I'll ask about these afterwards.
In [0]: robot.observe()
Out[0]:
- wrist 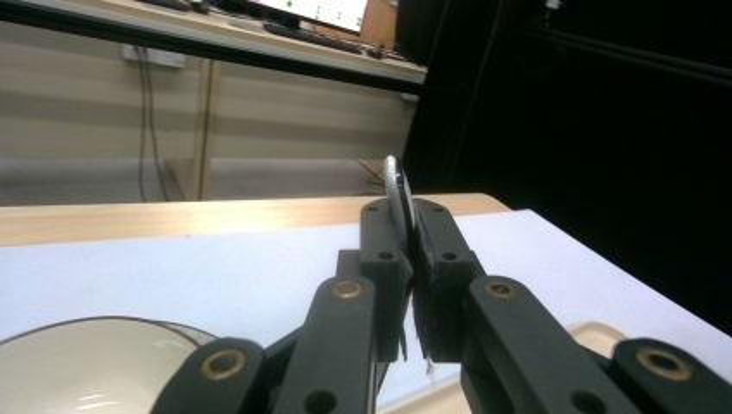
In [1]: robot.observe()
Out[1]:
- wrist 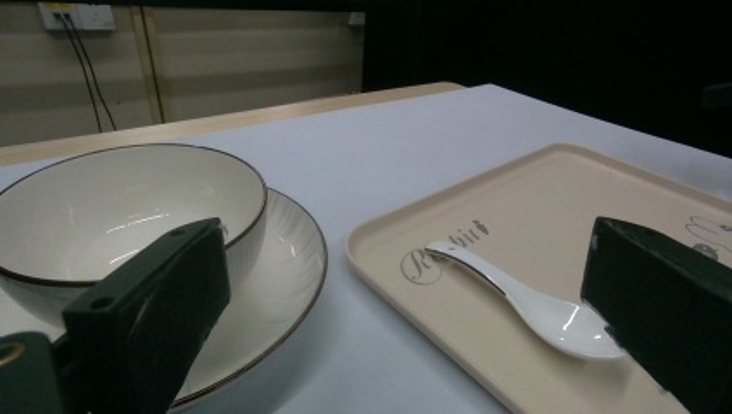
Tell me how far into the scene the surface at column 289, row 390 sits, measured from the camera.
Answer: 18 centimeters
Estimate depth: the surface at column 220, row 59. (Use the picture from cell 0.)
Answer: 91 centimeters
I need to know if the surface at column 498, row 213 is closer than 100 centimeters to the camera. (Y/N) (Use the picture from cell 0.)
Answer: Y
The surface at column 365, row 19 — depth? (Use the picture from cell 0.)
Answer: 179 centimeters
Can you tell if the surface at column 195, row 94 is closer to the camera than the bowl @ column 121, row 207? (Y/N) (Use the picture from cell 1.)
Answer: N
